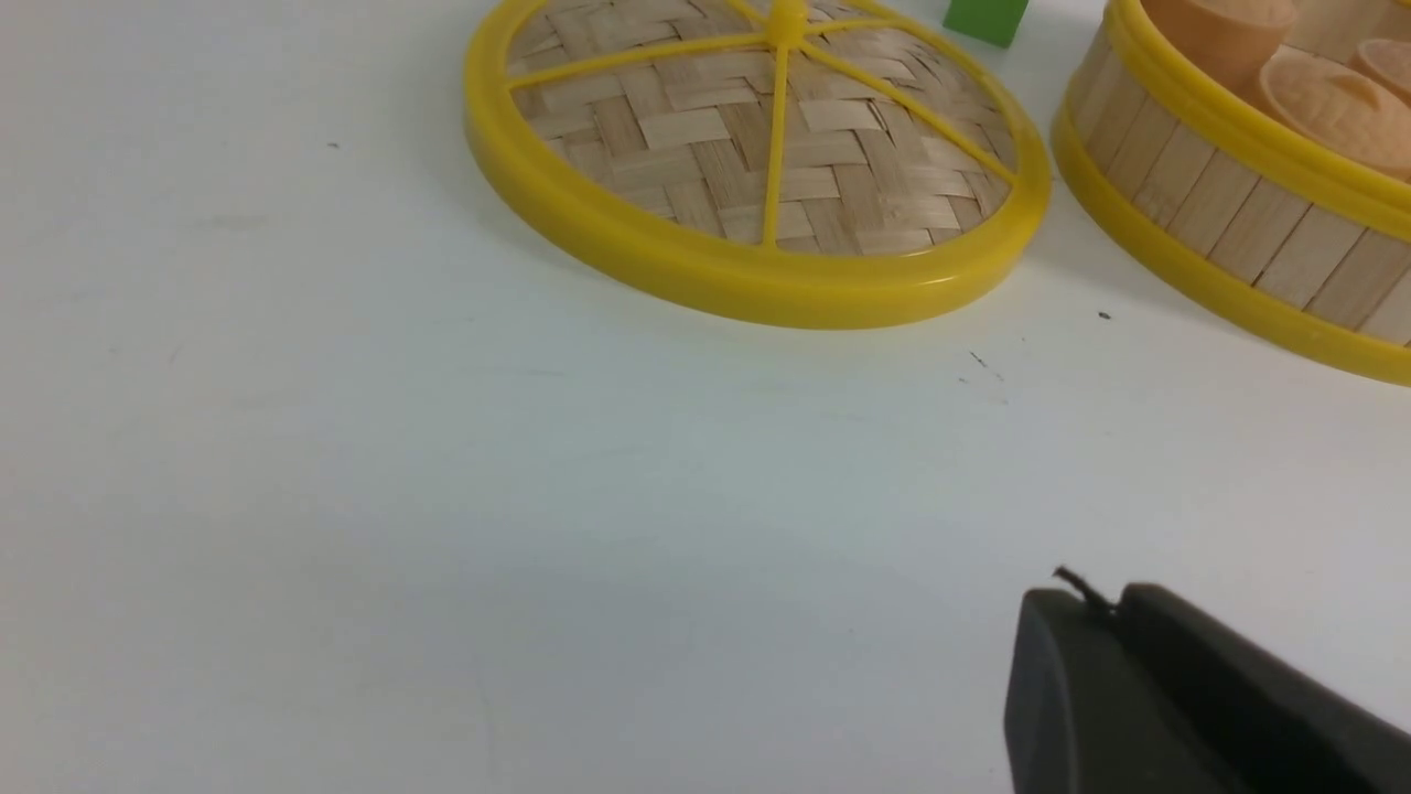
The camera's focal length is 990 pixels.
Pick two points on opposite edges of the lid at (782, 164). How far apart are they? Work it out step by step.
Actual size ≈ 21.3 cm
Opposite edges: (477, 164), (1048, 164)
Size in pixels = 1048 - 477 = 571 px
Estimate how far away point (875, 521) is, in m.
0.263
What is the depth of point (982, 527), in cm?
26.9
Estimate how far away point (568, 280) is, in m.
0.306
